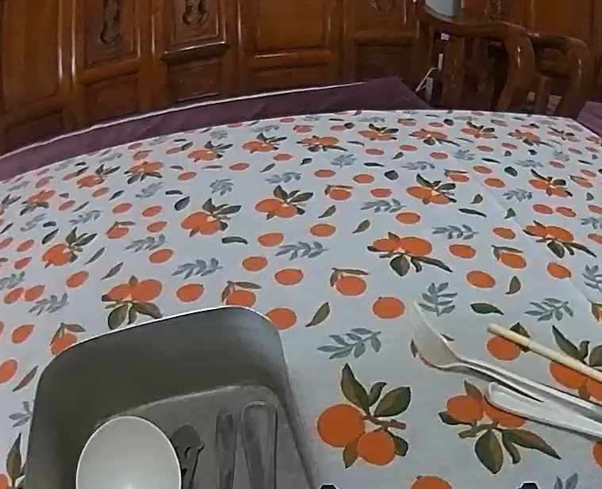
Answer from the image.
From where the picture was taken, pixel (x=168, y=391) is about 0.25 meters away.
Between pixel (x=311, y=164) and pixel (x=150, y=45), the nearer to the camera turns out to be pixel (x=311, y=164).
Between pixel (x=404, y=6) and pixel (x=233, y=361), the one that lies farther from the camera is pixel (x=404, y=6).
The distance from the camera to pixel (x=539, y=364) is 0.26 meters.
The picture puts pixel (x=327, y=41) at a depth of 1.23 meters.
